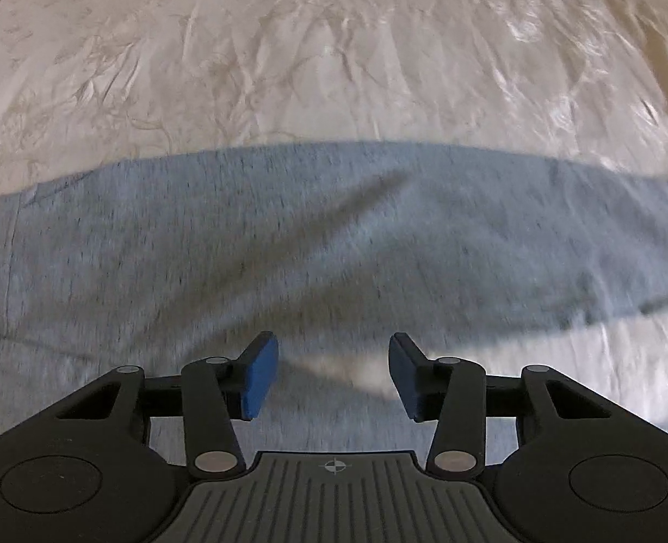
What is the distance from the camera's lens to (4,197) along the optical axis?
0.379 meters

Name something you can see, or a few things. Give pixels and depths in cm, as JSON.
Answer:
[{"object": "bed", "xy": [338, 23], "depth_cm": 45.1}, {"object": "pants", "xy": [284, 240], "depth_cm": 31.7}]

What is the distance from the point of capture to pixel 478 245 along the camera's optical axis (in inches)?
12.38

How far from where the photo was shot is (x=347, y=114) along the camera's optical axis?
39.4 centimetres

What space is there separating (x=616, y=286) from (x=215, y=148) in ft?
1.385

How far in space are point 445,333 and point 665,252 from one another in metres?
0.281

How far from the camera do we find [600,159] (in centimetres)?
36.9

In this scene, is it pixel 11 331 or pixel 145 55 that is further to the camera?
pixel 145 55

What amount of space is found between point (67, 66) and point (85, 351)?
46.2cm

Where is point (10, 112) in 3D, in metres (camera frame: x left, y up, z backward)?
(0.506, 0.237, -0.436)

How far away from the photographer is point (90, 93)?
1.418 ft

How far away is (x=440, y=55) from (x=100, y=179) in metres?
0.409

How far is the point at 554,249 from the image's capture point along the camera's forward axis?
31.3cm

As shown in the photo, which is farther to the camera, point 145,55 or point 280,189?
point 145,55

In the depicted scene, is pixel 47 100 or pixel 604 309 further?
pixel 47 100

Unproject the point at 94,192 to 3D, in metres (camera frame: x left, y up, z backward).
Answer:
(0.233, 0.074, -0.336)

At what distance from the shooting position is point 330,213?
32.4cm

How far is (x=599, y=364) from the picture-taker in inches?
11.45
